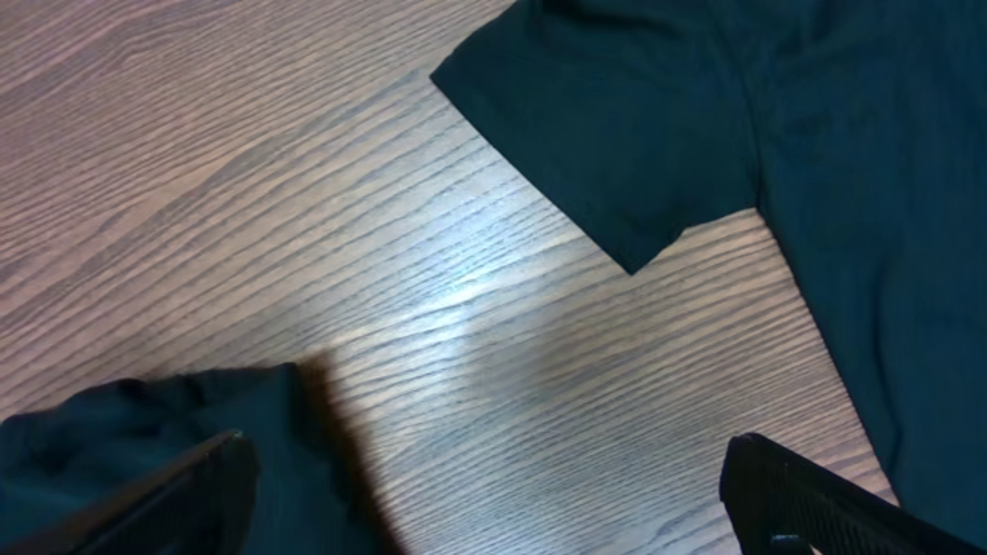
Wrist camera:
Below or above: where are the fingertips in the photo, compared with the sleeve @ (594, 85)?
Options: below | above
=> below
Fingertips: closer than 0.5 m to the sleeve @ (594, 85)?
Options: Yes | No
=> Yes
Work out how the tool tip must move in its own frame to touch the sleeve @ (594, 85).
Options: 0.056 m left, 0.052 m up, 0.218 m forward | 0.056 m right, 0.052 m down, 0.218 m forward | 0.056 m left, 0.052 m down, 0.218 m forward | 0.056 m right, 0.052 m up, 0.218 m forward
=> 0.056 m right, 0.052 m up, 0.218 m forward
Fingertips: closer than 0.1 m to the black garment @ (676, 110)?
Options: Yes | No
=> No
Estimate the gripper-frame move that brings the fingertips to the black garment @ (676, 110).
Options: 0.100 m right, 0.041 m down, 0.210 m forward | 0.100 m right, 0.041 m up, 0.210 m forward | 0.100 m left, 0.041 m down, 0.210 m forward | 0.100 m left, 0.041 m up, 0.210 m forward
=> 0.100 m right, 0.041 m up, 0.210 m forward
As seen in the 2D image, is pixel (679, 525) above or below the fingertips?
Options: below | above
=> below
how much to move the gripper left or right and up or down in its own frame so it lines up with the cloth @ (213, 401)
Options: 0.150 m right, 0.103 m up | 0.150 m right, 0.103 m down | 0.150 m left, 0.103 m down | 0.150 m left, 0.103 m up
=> 0.150 m left, 0.103 m down
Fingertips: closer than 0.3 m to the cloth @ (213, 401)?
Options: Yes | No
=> Yes
